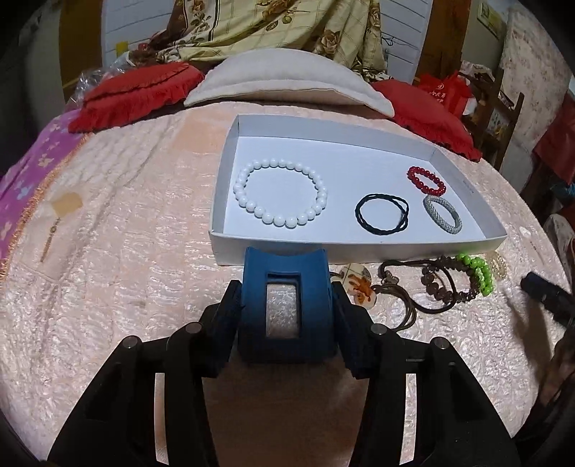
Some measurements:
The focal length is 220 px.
1. Quick one: depth of the beige pillow at (284,77), in millimetres? No need to be exact. Don't use digits.
Three hundred forty-seven millimetres.
2. Quick one: depth of the white shallow box at (359,248), in millimetres? No need to be exact. Don't use digits.
One hundred forty-three millimetres.
3. Quick one: depth of the painted pendant at (357,283), in millimetres? No need to be exact. Don't use digits.
One hundred forty-six millimetres.
